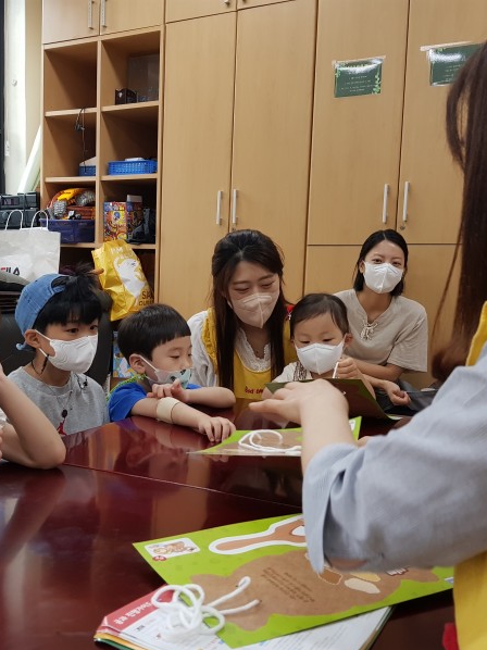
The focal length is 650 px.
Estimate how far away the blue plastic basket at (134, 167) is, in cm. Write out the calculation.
Endpoints: (106, 168), (157, 165)
Physical size: about 28.7 cm
Size in pixels = sqrt((157 - 106)^2 + (168 - 165)^2) = 51 px
Depth = focal length * physical size / size in pixels = 650 * 28.7 / 51 = 365.8 cm
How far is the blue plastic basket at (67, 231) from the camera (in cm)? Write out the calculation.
Endpoints: (46, 226), (94, 226)
Physical size: about 28.2 cm
Size in pixels = 94 - 46 = 48 px
Depth = focal length * physical size / size in pixels = 650 * 28.2 / 48 = 381.9 cm
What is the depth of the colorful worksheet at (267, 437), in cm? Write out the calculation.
Endpoints: (193, 453), (359, 435)
Physical size: about 28.8 cm
Size in pixels = sqrt((359 - 193)^2 + (453 - 435)^2) = 167 px
Depth = focal length * physical size / size in pixels = 650 * 28.8 / 167 = 112.1 cm
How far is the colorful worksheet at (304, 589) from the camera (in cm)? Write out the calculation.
Endpoints: (134, 545), (451, 587)
Physical size: about 30.5 cm
Size in pixels = sqrt((451 - 134)^2 + (587 - 545)^2) = 320 px
Depth = focal length * physical size / size in pixels = 650 * 30.5 / 320 = 62.0 cm
